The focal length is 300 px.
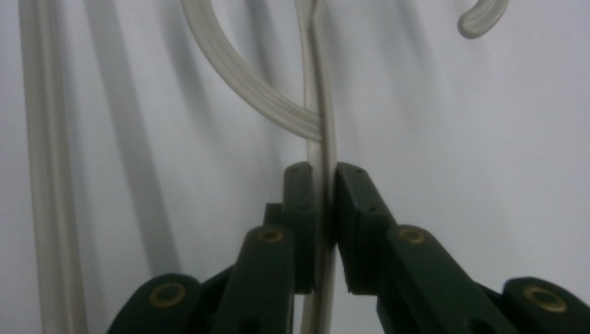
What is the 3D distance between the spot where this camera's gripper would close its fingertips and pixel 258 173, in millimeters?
36

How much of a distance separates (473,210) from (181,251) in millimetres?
147

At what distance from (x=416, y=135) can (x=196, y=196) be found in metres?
0.113

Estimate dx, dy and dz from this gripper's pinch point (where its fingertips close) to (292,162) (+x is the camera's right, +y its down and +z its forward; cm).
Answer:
(-1.0, -0.9, 2.9)

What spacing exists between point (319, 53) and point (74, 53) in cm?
10.4

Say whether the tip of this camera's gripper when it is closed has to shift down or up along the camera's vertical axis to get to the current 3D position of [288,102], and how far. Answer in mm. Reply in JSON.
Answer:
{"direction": "up", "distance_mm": 27}

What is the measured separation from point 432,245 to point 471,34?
6.01 inches

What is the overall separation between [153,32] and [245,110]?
0.053 metres

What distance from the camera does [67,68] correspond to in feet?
0.403

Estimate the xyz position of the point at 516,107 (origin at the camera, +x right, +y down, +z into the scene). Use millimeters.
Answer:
(129, -34, 174)

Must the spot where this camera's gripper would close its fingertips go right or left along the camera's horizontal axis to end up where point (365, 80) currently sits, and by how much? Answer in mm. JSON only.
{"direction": "right", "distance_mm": 27}

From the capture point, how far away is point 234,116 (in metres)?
0.139

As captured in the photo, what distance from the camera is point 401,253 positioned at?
6.2 centimetres

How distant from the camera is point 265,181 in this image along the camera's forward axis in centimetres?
13.8

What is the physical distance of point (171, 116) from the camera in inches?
5.22

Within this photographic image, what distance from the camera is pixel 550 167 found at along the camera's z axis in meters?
0.174

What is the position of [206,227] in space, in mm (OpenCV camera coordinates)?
(-38, 26, 131)

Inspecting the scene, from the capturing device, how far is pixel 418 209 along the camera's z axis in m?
0.153

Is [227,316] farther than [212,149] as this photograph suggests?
No

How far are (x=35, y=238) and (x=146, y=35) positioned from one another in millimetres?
91

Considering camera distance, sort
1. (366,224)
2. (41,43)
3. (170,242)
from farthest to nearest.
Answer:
(170,242) > (41,43) > (366,224)

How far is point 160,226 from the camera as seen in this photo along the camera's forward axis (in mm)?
127

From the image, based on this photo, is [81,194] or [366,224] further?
[81,194]

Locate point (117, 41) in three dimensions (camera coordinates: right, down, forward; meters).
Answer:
(-0.077, -0.055, 0.131)

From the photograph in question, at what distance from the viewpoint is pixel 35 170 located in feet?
0.321

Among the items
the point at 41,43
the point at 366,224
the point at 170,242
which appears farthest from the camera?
the point at 170,242

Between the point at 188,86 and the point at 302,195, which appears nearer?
the point at 302,195
